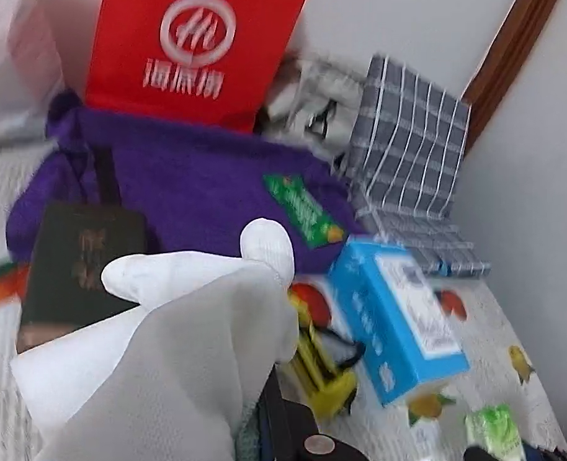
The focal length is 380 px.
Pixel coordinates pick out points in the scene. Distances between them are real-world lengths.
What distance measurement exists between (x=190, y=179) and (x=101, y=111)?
140 mm

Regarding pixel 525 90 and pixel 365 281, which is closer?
pixel 365 281

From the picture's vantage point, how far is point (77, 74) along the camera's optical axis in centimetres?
44.2

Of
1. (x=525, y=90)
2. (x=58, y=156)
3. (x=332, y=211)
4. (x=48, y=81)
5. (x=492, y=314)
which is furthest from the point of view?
(x=525, y=90)

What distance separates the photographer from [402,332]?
30.7 centimetres

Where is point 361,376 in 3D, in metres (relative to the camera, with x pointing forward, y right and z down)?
(0.328, 0.075, 0.132)

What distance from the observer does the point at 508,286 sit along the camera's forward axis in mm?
676

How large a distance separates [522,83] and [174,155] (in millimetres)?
718

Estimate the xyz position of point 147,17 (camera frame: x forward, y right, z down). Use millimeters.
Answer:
(360, -141, -243)

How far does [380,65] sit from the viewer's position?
0.472m

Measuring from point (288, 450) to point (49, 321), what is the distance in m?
0.164

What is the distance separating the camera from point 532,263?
63.4 cm

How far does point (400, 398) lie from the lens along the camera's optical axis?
0.977 feet

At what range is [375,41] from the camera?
606mm

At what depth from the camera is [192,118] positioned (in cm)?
46.6

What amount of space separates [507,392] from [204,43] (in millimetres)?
571

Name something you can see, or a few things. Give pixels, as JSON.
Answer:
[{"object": "white cloth glove", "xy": [181, 371]}]

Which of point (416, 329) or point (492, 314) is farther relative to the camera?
point (492, 314)
